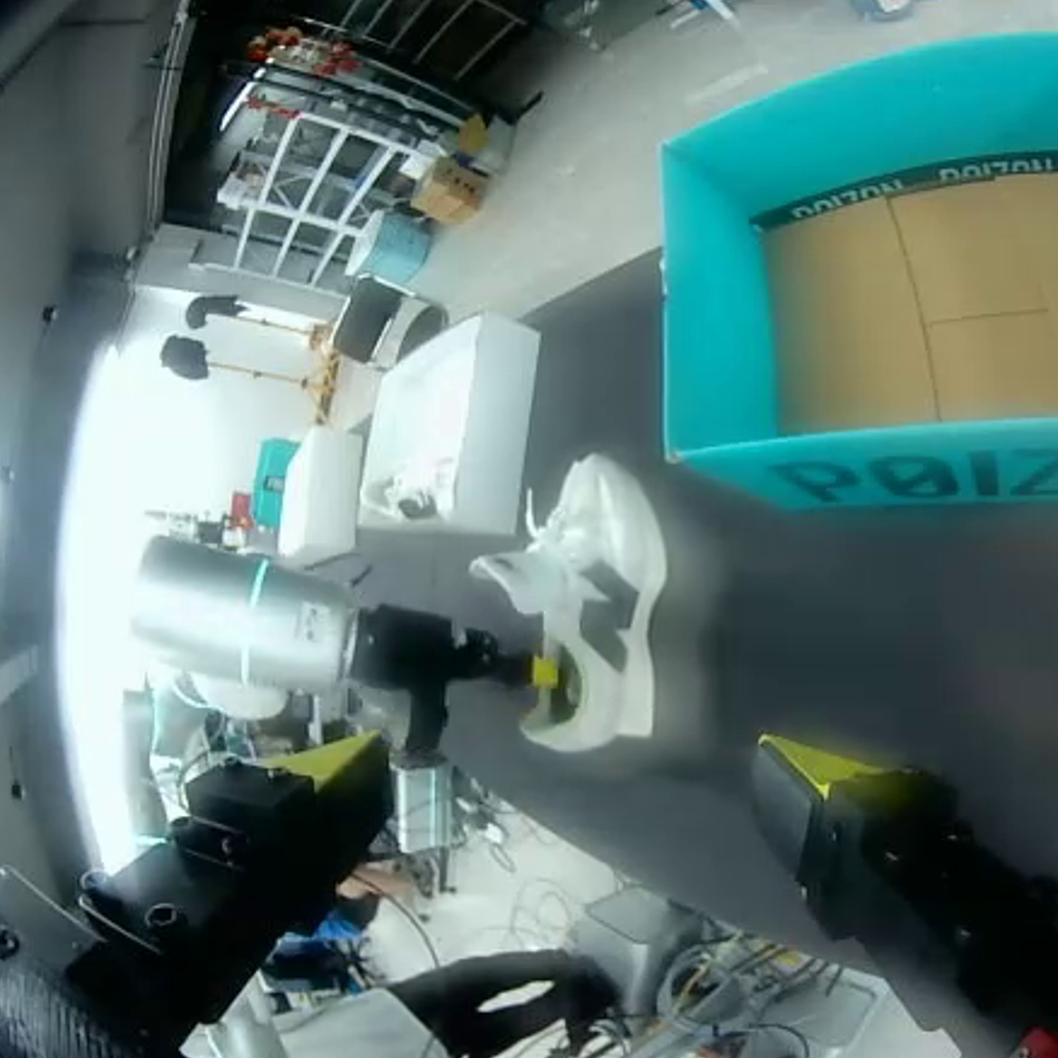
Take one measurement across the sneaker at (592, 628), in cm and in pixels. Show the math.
Real span ≈ 22.8 cm
Edges: (553, 511), (628, 736)
Span in pixels = √((628 - 553)² + (736 - 511)²) = 237 px
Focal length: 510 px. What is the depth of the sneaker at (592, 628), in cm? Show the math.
Distance from the camera = focal length · real span / span in pixels = 510 · 22.8 / 237 = 49.1 cm
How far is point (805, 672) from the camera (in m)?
0.366
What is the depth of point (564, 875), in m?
1.619
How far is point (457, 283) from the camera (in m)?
2.746
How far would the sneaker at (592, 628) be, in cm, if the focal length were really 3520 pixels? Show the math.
Distance from the camera = focal length · real span / span in pixels = 3520 · 22.8 / 237 = 338.6 cm
